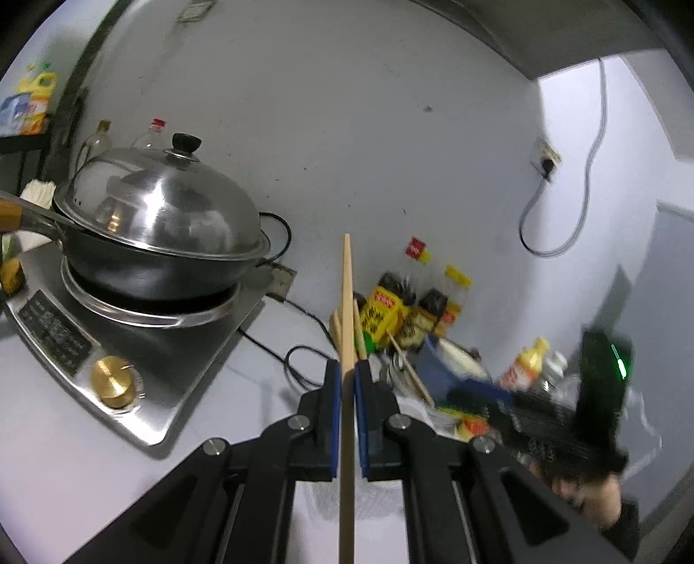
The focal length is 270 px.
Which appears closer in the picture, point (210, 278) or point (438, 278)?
point (210, 278)

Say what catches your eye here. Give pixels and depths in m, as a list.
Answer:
- wooden chopstick (347, 305): 0.160 m

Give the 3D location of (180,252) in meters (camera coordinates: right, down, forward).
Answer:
(-0.150, -0.028, 0.213)

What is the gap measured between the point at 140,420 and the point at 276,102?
600 mm

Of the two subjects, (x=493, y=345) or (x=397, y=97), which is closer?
(x=397, y=97)

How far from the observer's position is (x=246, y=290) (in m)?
0.41

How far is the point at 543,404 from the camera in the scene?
0.625 feet

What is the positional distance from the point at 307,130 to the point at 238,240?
0.35m

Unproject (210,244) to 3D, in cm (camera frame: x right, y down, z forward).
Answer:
(-13.9, -4.0, 25.2)

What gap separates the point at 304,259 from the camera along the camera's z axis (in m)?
0.60

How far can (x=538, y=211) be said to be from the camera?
566 millimetres

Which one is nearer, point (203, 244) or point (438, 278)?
point (203, 244)

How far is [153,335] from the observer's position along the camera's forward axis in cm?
22.4

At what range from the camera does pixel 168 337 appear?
9.24 inches

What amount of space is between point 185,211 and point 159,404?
0.596 feet

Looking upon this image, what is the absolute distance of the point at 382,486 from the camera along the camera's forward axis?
0.16 metres

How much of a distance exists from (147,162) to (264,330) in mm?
348

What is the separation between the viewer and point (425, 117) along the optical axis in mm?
503
